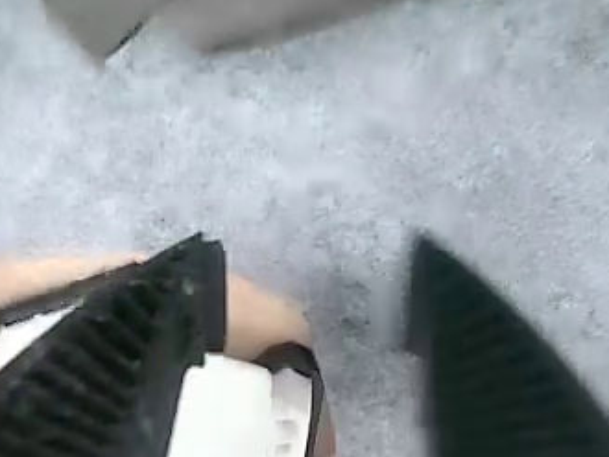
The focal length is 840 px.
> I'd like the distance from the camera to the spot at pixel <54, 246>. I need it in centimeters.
I'd say 22.6 centimeters.
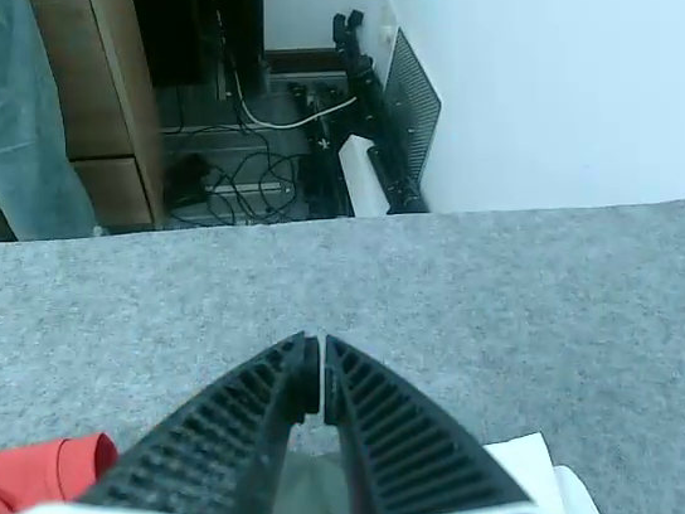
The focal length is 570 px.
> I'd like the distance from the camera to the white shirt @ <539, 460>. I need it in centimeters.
I'd say 32.0 centimeters.
